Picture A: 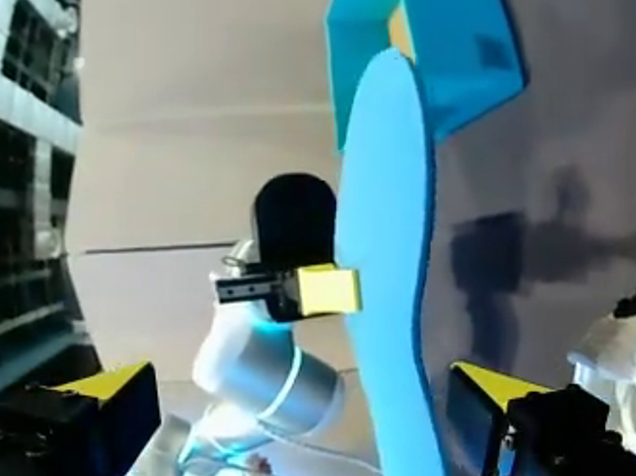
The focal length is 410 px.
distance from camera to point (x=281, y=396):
0.416m
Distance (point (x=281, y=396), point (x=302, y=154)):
1.509m
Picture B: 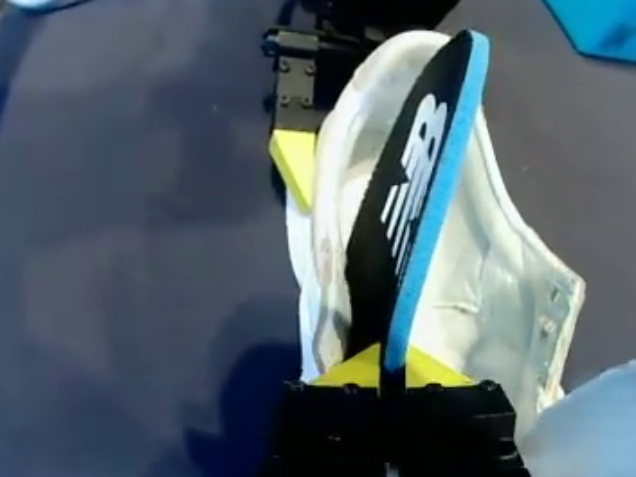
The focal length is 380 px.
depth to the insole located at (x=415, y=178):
0.103m
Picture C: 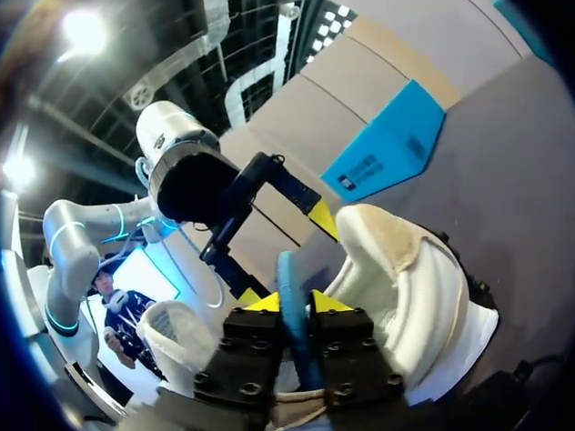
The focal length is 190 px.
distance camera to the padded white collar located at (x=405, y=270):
0.066m
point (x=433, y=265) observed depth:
0.063m
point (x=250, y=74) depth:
4.109m
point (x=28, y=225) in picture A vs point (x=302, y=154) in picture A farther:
point (x=28, y=225) in picture A
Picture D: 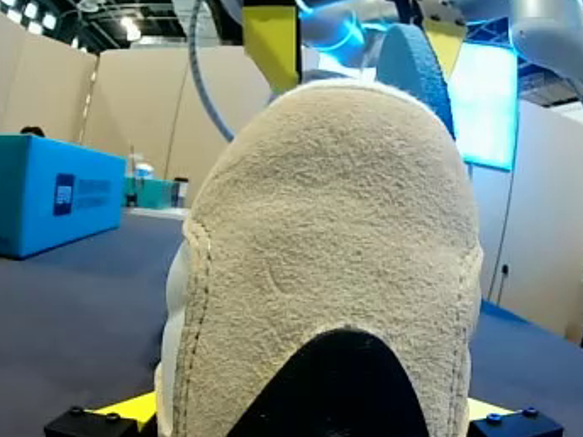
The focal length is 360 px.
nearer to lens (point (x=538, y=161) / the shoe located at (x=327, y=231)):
the shoe located at (x=327, y=231)
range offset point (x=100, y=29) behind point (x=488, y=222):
2.323m
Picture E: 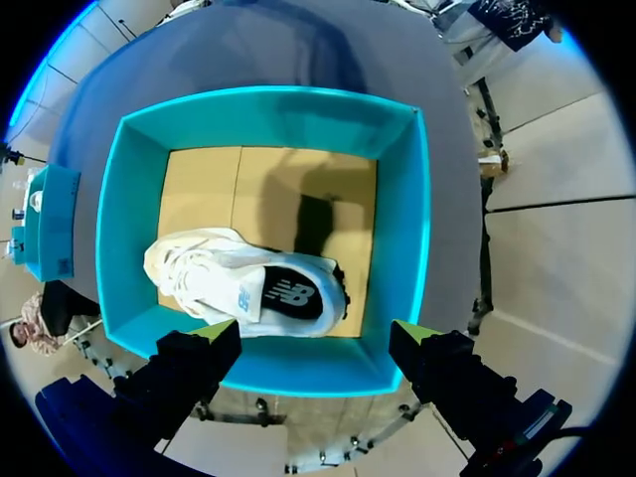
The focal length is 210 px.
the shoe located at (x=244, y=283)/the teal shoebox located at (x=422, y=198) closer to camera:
the teal shoebox
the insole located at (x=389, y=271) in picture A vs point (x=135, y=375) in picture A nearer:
point (x=135, y=375) in picture A
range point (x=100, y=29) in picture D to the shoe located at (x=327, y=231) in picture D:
6.127m
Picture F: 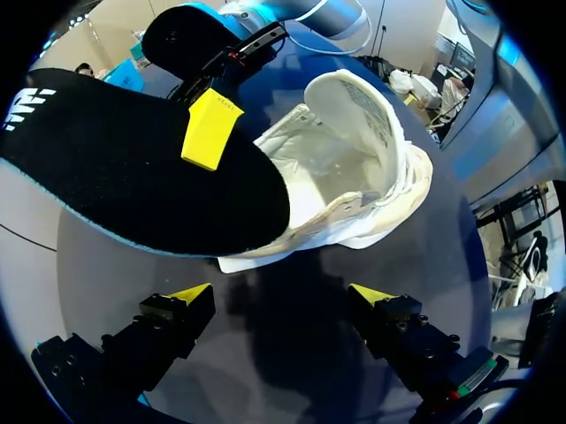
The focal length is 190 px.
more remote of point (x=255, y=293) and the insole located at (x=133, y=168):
point (x=255, y=293)
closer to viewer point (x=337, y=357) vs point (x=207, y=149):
point (x=207, y=149)
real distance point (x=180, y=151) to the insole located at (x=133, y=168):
0.026m
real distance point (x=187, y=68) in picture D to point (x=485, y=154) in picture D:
2.046m
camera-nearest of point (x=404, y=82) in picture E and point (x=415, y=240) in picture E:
point (x=415, y=240) in picture E
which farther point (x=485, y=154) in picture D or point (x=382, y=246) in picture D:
point (x=485, y=154) in picture D
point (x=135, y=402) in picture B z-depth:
0.189m
